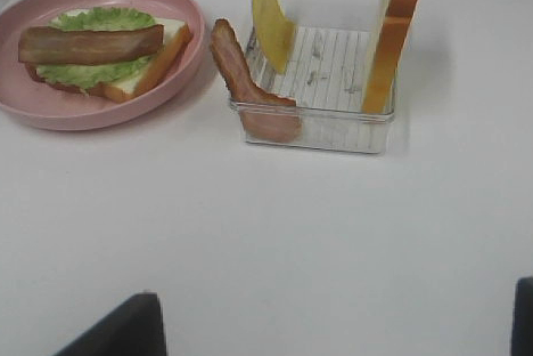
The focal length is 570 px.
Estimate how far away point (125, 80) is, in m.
0.49
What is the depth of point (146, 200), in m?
0.44
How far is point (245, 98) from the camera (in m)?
0.45
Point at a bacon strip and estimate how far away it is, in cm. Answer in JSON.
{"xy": [42, 43], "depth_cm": 51.3}
